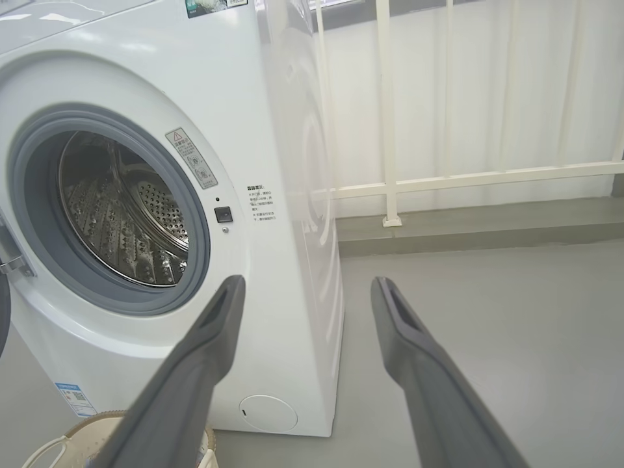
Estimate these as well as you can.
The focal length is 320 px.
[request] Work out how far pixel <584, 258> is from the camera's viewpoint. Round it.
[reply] 104 centimeters
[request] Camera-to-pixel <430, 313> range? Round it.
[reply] 91 centimeters
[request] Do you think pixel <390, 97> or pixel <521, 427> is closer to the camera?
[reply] pixel <521, 427>
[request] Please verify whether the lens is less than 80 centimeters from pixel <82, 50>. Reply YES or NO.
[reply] YES
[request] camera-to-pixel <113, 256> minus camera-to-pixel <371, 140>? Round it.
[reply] -59 centimeters
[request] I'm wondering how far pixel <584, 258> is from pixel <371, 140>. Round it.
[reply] 84 centimeters
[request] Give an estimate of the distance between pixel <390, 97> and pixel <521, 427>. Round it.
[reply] 106 centimeters
